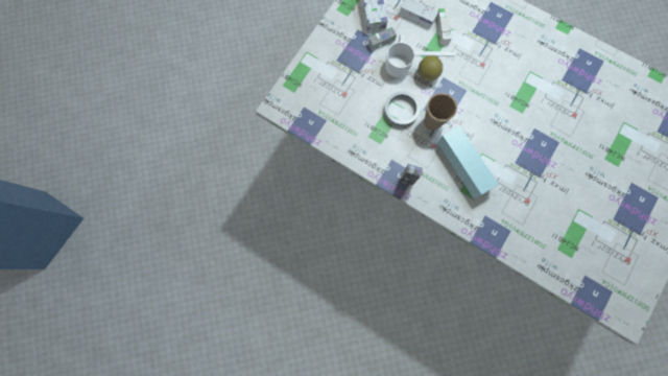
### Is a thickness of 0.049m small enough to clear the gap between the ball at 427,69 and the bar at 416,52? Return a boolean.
false

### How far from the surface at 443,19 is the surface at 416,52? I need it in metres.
approximately 0.114m

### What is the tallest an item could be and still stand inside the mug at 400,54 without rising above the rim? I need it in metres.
approximately 0.053m

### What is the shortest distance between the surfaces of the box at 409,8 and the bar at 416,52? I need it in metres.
approximately 0.073m

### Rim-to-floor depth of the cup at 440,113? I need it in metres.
approximately 0.097m

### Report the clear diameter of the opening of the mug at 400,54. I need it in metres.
approximately 0.070m

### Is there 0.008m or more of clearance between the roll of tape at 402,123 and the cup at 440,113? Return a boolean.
true

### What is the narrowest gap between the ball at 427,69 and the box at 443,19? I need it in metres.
approximately 0.064m

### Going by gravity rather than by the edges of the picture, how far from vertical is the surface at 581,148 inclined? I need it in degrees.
approximately 90 deg

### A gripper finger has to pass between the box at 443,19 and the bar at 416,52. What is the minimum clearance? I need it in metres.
approximately 0.023m

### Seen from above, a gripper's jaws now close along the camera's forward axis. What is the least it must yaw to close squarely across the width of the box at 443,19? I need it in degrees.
approximately 86 deg

